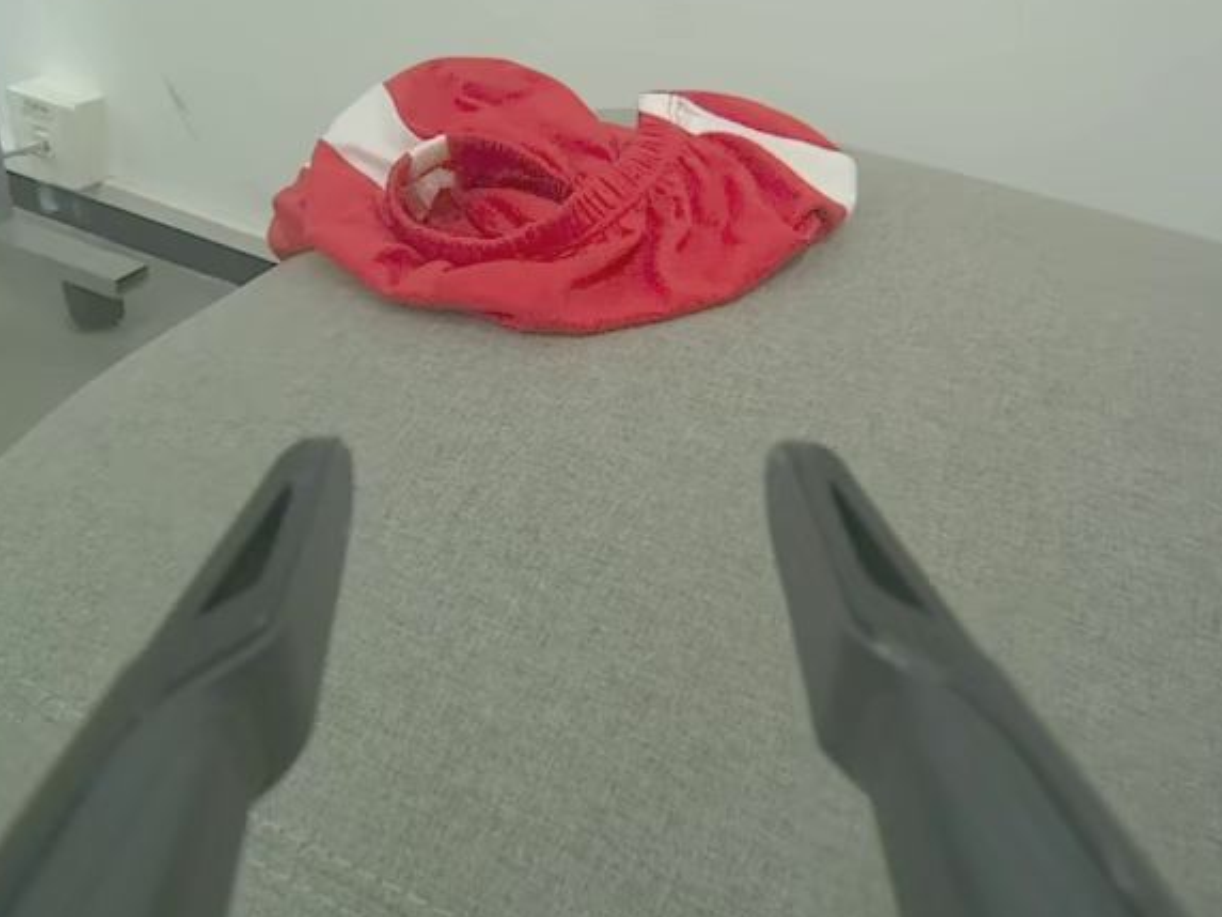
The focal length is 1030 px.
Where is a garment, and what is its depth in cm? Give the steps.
Pixel: (543, 219)
Edges: (310, 163), (813, 241)
Size in pixels = √((813 − 310)² + (241 − 163)²) = 509 px
Real size ≈ 20.8 cm
Distance from the camera = focal length × real size / size in pixels = 1030 × 20.8 / 509 = 42.1 cm
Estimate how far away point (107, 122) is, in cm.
103.0
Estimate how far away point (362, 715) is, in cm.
24.9
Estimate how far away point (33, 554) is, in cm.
29.3
